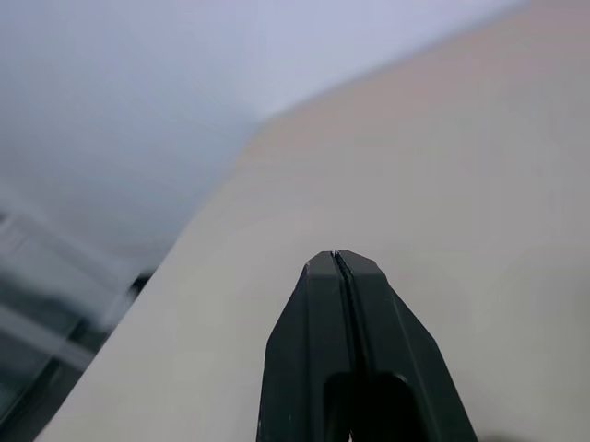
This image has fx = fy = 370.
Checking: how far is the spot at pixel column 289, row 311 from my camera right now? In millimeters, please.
72 mm
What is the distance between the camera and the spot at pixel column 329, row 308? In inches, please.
2.7 in
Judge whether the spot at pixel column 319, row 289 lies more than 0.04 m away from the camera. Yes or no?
Yes
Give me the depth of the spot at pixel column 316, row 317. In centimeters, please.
6.7 cm
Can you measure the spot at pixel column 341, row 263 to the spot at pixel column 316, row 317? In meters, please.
0.021 m
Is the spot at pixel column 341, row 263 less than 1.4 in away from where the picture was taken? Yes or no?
No
